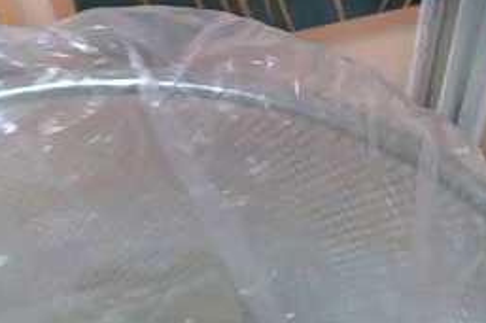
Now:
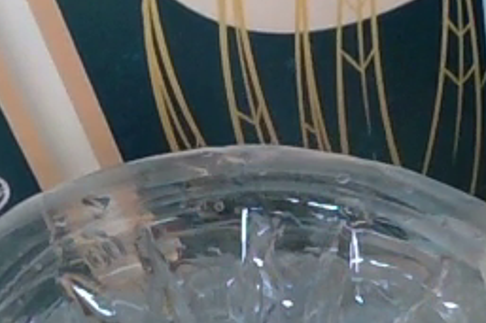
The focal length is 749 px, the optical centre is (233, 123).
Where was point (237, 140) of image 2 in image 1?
out of view
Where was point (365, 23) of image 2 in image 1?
out of view
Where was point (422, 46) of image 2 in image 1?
out of view
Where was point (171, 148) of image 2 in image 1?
out of view
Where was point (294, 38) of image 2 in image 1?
out of view
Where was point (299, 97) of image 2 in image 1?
out of view
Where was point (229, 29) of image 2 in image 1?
out of view
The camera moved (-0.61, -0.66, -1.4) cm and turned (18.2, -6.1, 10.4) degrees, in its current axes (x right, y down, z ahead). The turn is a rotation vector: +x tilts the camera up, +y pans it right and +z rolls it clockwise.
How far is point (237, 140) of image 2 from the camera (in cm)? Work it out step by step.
Same point in image 1: out of view, so can't triangulate
Depth by eye: about 39.6 cm
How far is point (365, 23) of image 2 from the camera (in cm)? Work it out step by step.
Same point in image 1: out of view, so can't triangulate
Depth by eye: about 38.7 cm
